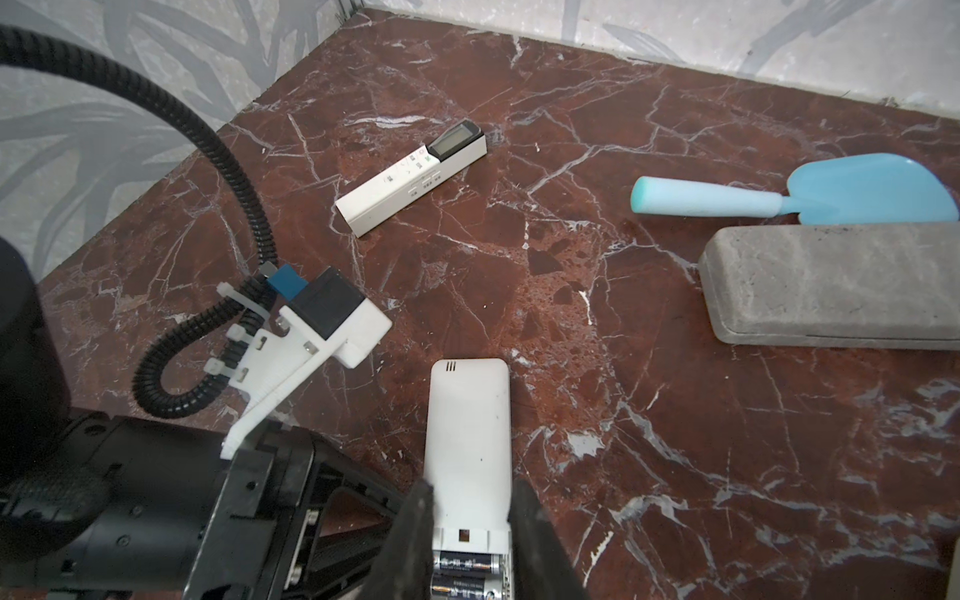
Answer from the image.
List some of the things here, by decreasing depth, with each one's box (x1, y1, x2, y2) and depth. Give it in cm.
- white remote control: [335, 120, 486, 237]; 30.8 cm
- white remote control: [424, 358, 514, 600]; 20.5 cm
- battery: [434, 550, 502, 575]; 18.4 cm

